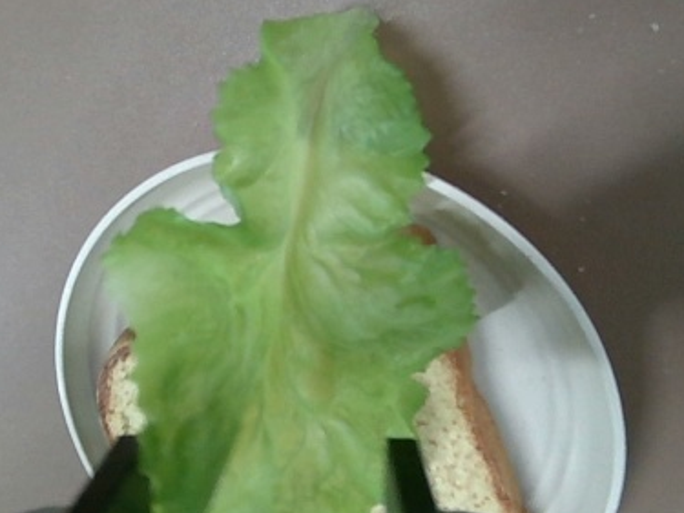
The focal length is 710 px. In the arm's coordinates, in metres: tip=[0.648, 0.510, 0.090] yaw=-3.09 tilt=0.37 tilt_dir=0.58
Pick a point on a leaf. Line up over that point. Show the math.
Leaf: pixel (287, 327)
Going straight down, the gripper lands at: (271, 475)
Gap right in the image ≈ 0.003 m
Gap up in the image ≈ 0.035 m
Image right, in the arm's axes = (cos(yaw), sin(yaw)) = (cos(-3.09), sin(-3.09)) = (-0.999, -0.052)
Image up, in the arm's axes = (-sin(yaw), cos(yaw)) = (0.052, -0.999)
Move = gap right · image right + gap up · image up = 0.003 · (-0.999, -0.052) + 0.035 · (0.052, -0.999) = (-0.001, -0.035) m
Target = tip + move = (0.648, 0.510) + (-0.001, -0.035) = (0.647, 0.475) m
Distance to move = √((-0.001)² + (-0.035)²) = 0.035 m
Lined up before moving (within 0.02 m)? 0.035 ≥ 0.02, so no
